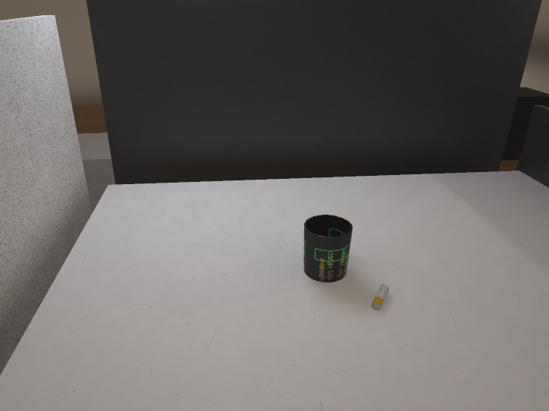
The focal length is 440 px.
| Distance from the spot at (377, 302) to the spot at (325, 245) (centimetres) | 11 |
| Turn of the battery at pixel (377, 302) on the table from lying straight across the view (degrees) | 63 |
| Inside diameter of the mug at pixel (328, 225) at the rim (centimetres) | 7 |
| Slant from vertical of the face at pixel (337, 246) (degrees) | 2 |
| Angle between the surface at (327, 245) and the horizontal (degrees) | 88 |
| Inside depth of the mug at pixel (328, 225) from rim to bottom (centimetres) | 8 |
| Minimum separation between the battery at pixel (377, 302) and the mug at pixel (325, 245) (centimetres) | 6 |
